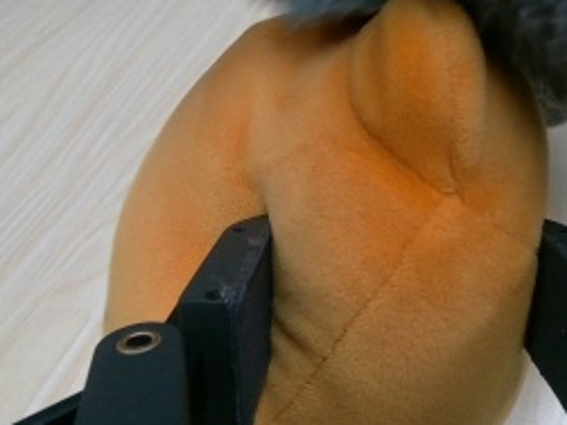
sensor-to-point (516, 279) distance ... 8 centimeters.
point (493, 211) camera distance ... 8 centimeters.
camera range to point (294, 136) ... 9 centimeters.
Euclidean point (294, 136)–point (516, 279) ... 5 centimeters.
sensor-to-point (276, 328) distance ... 9 centimeters.
sensor-to-point (351, 326) distance ... 8 centimeters.
